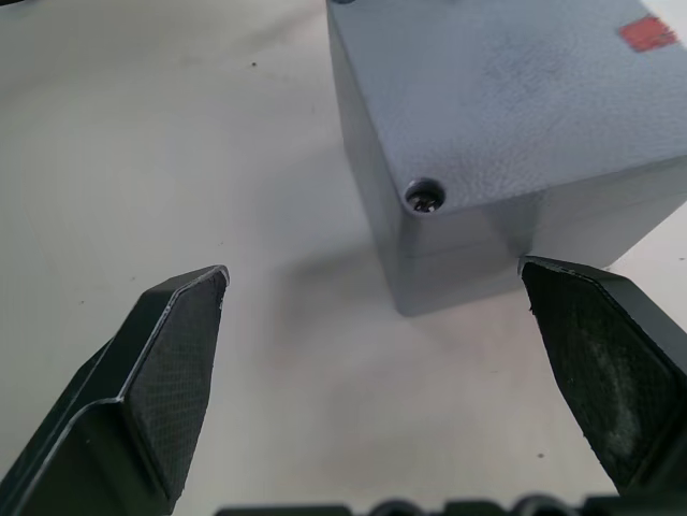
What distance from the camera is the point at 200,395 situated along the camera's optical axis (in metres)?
0.082

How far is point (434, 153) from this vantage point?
0.272ft

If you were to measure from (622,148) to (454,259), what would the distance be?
0.039 meters

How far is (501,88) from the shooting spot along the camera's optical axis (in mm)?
89

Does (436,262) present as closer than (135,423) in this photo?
No

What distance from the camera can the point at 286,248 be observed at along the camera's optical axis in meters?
0.146

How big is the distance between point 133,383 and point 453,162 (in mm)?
66

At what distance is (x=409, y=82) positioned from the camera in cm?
9.2

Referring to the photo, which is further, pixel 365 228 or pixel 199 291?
pixel 365 228

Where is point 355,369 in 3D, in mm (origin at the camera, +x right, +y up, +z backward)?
(3, -34, -124)

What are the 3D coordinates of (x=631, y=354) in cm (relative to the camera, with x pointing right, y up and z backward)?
(4.4, -1.5, -6.4)

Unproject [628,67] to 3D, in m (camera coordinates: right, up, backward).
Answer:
(0.059, 0.039, -0.087)

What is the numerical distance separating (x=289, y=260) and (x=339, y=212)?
0.025 meters

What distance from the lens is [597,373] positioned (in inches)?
2.87

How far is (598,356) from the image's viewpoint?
0.237 ft

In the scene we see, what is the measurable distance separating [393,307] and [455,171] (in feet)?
0.202

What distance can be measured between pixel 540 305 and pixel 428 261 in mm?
26

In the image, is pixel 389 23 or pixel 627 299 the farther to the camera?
pixel 389 23

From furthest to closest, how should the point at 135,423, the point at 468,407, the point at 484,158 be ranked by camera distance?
the point at 468,407 → the point at 484,158 → the point at 135,423

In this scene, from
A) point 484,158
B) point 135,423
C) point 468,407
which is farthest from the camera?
point 468,407

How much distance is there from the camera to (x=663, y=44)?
0.291ft

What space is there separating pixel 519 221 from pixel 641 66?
0.133 feet

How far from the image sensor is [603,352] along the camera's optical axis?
7.1 cm
